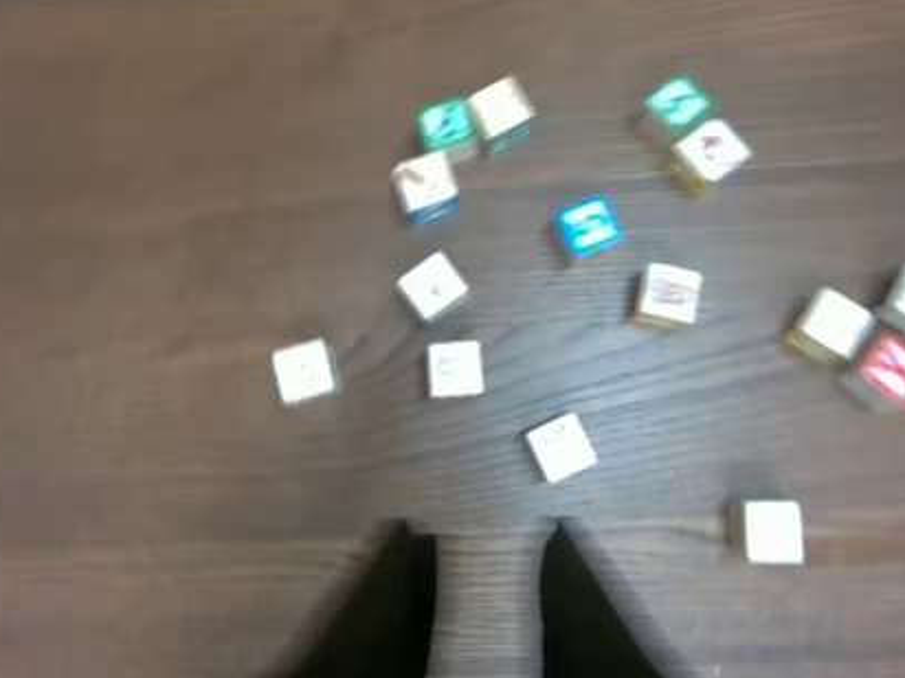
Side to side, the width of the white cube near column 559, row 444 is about 3.1 cm.
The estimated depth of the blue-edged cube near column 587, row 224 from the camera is 42.1 cm.
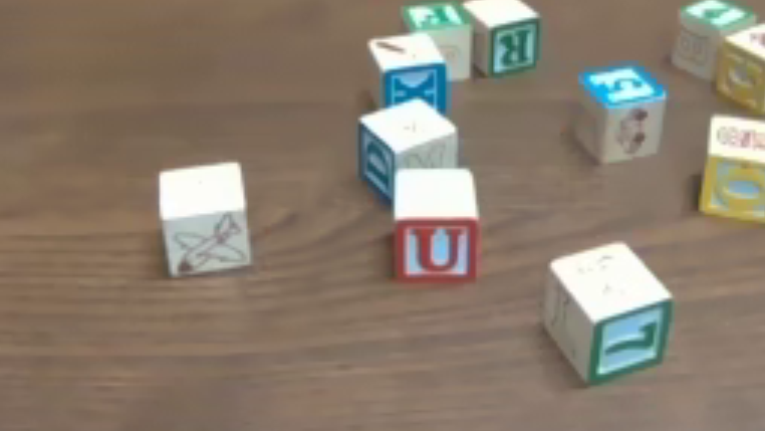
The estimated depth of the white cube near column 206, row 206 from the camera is 35.7 cm.
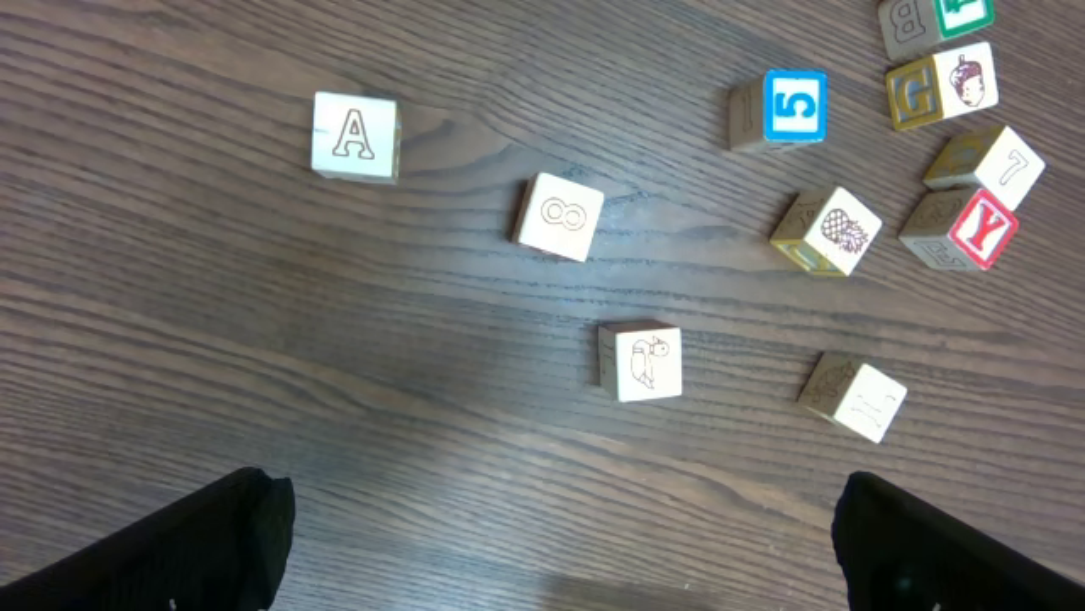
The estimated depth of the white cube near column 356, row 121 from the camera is 21.0 cm.
